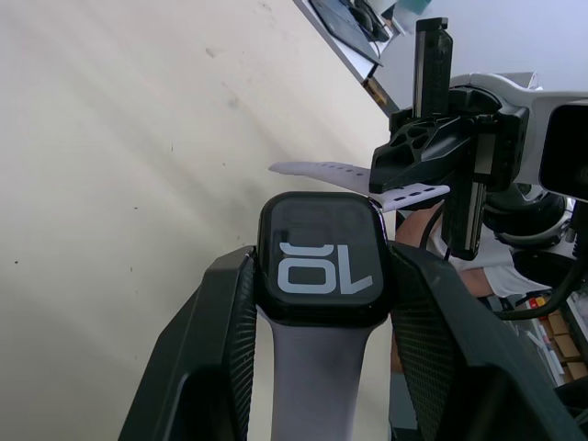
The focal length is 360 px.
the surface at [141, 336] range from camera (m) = 0.139
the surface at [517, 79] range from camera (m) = 0.191
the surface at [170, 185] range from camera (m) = 0.189
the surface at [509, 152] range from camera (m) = 0.162
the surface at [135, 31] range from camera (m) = 0.230
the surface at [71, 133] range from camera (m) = 0.163
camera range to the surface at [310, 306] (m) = 0.083
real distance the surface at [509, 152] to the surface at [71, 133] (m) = 0.198
